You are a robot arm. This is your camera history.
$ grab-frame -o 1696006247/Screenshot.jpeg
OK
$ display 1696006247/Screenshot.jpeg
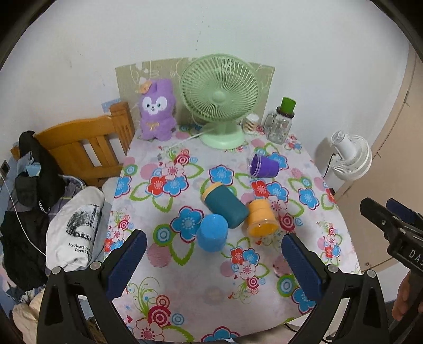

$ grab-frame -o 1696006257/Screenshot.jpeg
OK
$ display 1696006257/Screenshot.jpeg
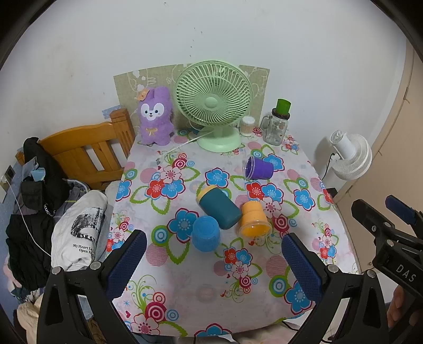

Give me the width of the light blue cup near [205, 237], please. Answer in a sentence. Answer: Width-wise, the light blue cup near [205, 237] comes in at 6 cm.
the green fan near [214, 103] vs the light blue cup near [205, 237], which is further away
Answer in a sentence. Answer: Between the green fan near [214, 103] and the light blue cup near [205, 237], the object deeper in the scene is the green fan.
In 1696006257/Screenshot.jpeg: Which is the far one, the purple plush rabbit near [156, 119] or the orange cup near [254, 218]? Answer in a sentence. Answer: Of the purple plush rabbit near [156, 119] and the orange cup near [254, 218], the one with the larger depth is the purple plush rabbit.
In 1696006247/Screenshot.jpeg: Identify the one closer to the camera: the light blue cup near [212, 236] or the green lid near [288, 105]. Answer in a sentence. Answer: Weighing the light blue cup near [212, 236] against the green lid near [288, 105] for camera distance, the nearer is the light blue cup.
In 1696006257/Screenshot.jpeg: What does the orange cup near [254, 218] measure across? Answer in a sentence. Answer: To fit around the orange cup near [254, 218], the fingers should spread 6 cm.
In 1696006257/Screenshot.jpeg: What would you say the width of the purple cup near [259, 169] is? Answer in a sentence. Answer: The physical width of the purple cup near [259, 169] comes out to 6 cm.
